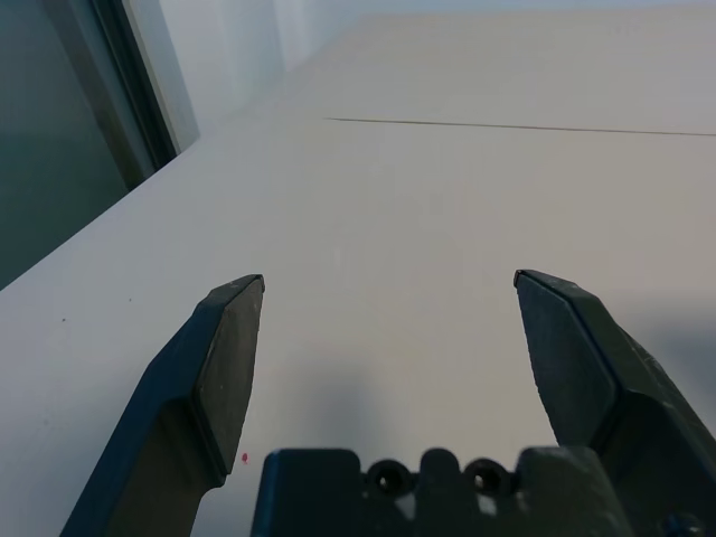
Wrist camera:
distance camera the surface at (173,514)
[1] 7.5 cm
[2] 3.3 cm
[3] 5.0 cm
1
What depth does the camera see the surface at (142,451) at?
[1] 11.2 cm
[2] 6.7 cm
2
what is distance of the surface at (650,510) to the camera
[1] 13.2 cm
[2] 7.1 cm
2
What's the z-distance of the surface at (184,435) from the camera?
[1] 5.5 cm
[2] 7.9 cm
2
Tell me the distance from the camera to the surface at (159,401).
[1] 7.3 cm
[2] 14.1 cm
1
